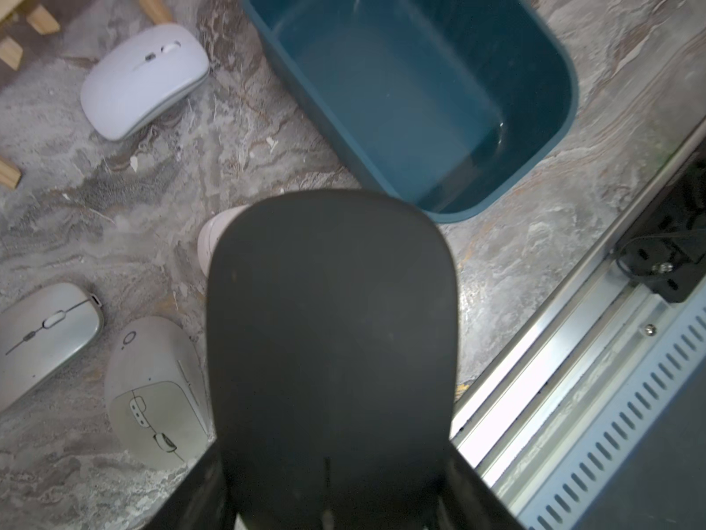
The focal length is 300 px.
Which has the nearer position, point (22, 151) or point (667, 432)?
point (22, 151)

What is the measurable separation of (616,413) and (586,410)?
0.03 meters

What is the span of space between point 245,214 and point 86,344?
0.816 ft

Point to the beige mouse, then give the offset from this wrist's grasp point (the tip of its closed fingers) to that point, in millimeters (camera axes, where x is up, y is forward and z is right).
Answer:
[157, 389], offset (-29, 101, -129)

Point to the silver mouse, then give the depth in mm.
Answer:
(31,345), 199 mm

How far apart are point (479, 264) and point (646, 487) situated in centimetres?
22.2

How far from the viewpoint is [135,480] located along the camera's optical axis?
0.720 ft

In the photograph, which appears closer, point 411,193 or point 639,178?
point 411,193

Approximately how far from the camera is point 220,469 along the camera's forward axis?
0.07 m

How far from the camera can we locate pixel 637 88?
0.992ft

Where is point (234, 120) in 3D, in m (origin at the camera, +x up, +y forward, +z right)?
(0.118, 0.253, -0.104)

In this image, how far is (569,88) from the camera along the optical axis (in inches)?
8.85

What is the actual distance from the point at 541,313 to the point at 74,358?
0.38 metres

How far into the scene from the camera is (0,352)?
19.8 cm

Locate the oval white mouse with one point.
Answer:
(214, 239)

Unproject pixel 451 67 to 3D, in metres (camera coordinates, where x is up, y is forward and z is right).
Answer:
(0.167, 0.279, 0.087)

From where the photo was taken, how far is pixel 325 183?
0.26 m

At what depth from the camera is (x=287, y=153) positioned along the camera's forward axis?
0.840 feet

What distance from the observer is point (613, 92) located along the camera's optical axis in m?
0.30

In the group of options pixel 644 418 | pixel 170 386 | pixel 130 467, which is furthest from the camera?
pixel 644 418
